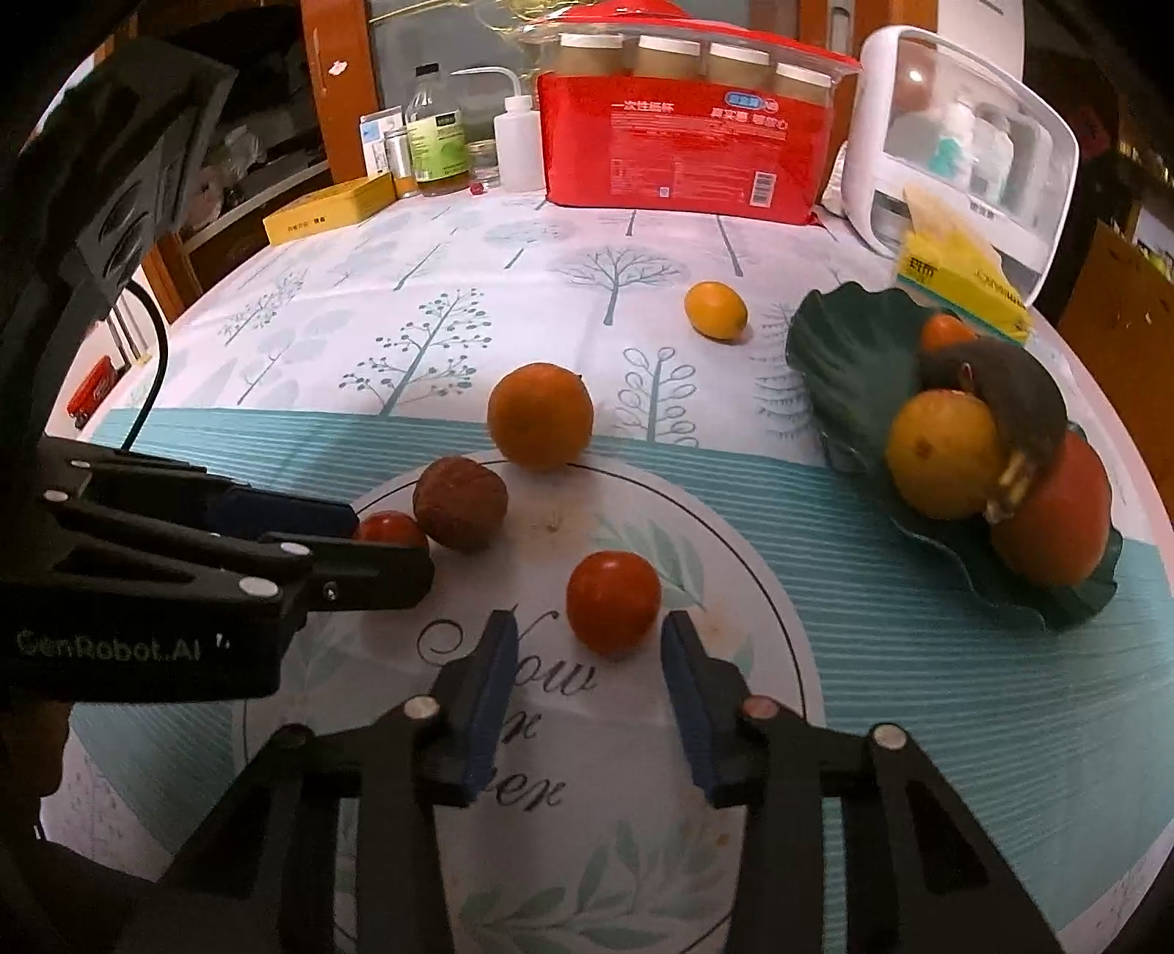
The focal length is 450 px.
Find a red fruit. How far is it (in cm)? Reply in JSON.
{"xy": [613, 591], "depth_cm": 12.0}
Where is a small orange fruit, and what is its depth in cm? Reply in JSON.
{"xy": [540, 409], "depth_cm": 14.9}
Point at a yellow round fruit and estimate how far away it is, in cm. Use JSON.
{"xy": [943, 452], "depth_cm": 12.4}
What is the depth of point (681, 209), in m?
0.37
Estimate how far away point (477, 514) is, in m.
0.14
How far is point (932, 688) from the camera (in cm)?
11.5
